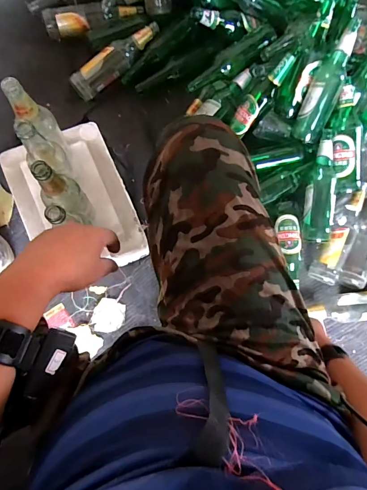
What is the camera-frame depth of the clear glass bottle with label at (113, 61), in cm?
88.6
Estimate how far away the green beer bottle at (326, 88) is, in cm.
78.6
